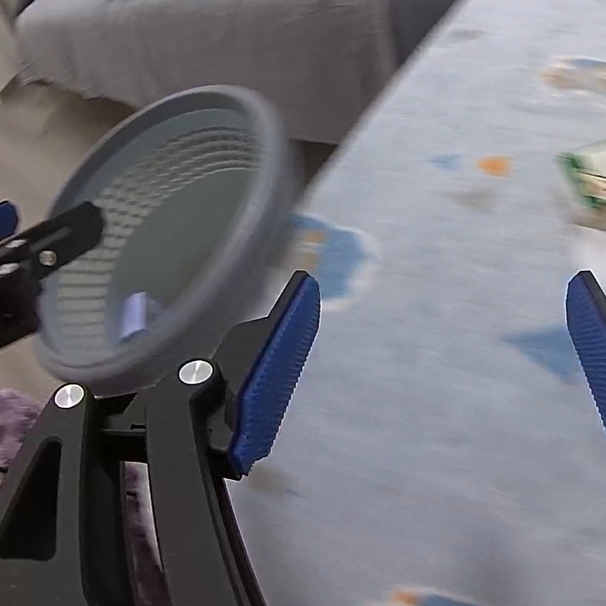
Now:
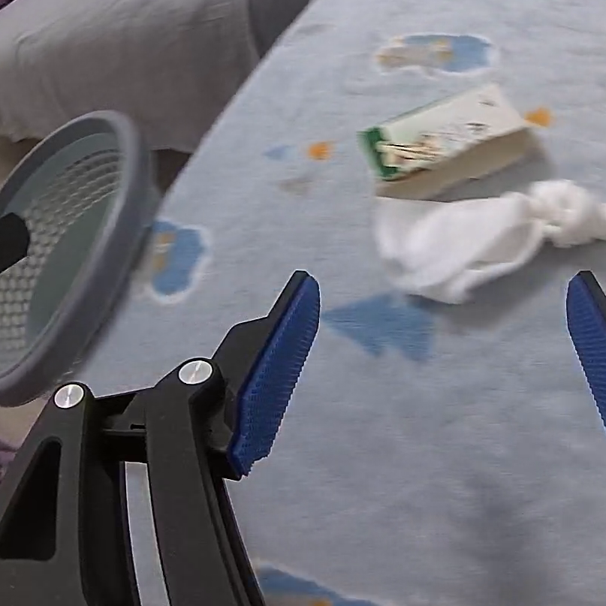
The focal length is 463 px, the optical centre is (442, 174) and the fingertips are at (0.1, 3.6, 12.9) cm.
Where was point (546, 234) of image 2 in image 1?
out of view
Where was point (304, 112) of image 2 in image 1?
[470, 122]
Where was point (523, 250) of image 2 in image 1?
out of view
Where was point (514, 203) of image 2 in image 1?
out of view
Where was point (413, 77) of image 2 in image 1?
[584, 103]
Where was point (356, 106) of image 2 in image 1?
[529, 124]
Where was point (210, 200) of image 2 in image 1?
[369, 202]
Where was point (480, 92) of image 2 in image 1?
out of view
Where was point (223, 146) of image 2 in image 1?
[379, 146]
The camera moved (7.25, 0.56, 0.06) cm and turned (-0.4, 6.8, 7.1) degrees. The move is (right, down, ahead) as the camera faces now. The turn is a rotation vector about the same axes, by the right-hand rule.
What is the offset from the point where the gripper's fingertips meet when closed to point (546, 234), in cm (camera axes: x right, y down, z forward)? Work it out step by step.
In image 1: out of view, so can't triangulate
Depth ≈ 19.8 cm
Right of the camera = (x − centre x) × depth ÷ focal length = (546 − 442) × 19.8 ÷ 463 = 4.4 cm
Down from the camera = (y − centre y) × depth ÷ focal length = (234 − 174) × 19.8 ÷ 463 = 2.6 cm
Offset = (right, down, depth) − fingertips = (4.4, 2.6, 19.8) − (0.1, 3.6, 12.9) = (4.3, -1.0, 6.9) cm
Would the fingertips close on that exact spot? no
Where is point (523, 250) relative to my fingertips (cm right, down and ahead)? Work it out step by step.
In image 1: out of view, so can't triangulate
Depth ≈ 19.4 cm
Right of the camera = (x − centre x) × depth ÷ focal length = (523 − 442) × 19.4 ÷ 463 = 3.4 cm
Down from the camera = (y − centre y) × depth ÷ focal length = (250 − 174) × 19.4 ÷ 463 = 3.2 cm
Offset = (right, down, depth) − fingertips = (3.4, 3.2, 19.4) − (0.1, 3.6, 12.9) = (3.3, -0.4, 6.5) cm
Would the fingertips close on that exact spot? no
